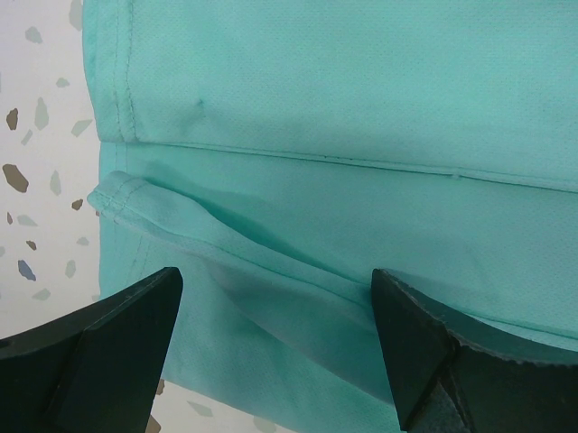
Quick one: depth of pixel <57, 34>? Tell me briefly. The z-distance from the camera to pixel <57, 34> is 0.181 m.
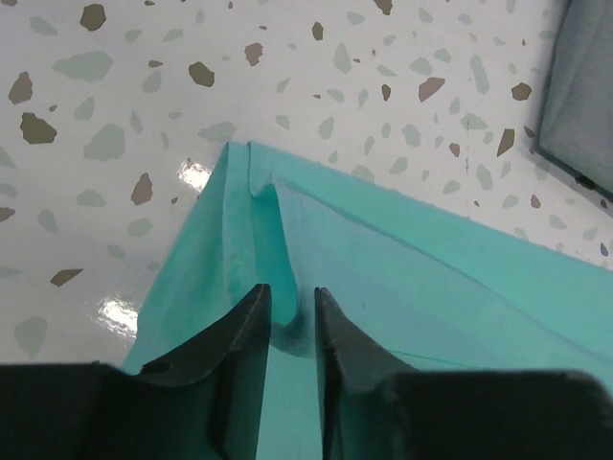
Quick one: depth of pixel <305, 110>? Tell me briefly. The z-distance from the camera to pixel <305, 110> is 0.261 m.
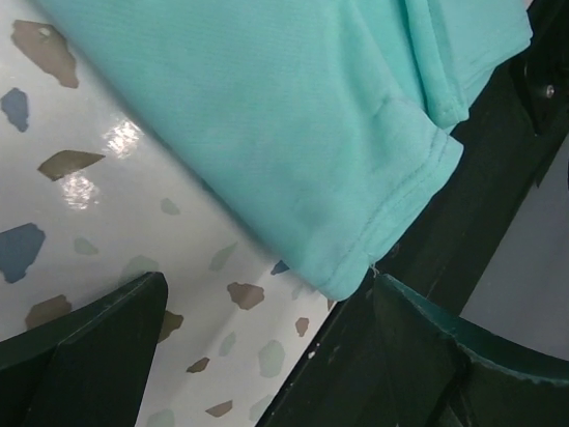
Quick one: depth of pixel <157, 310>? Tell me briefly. The z-distance from the camera to pixel <157, 310> is 0.137 m.
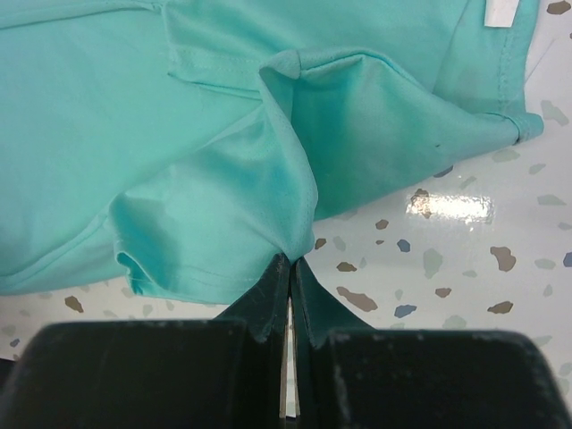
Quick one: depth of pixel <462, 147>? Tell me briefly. The z-distance from the camera to pixel <462, 147> is 0.189 m.
